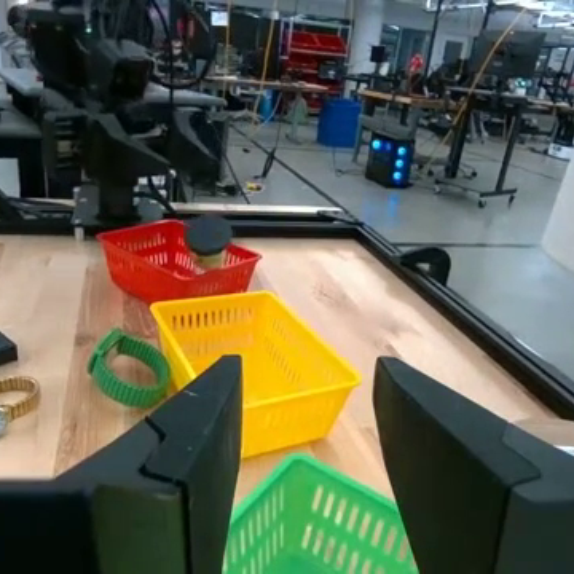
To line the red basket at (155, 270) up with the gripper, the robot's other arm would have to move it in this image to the right.
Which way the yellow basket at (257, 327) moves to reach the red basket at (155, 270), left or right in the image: left.
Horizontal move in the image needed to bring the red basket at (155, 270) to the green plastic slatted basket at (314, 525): right.
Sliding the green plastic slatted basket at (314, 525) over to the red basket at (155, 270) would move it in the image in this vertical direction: up.
